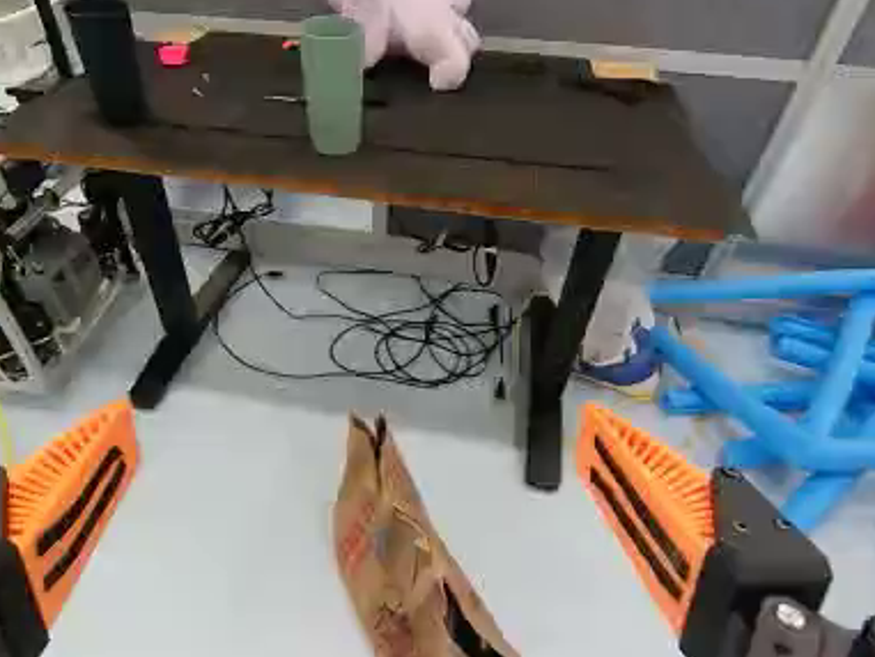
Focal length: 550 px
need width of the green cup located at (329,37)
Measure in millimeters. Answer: Around 76 mm across.
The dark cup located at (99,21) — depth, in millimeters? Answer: It's 744 mm away.
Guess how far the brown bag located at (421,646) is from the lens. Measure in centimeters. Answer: Roughly 77.3 cm.
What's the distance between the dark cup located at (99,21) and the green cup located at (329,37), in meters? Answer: About 0.329 m, straight-line.
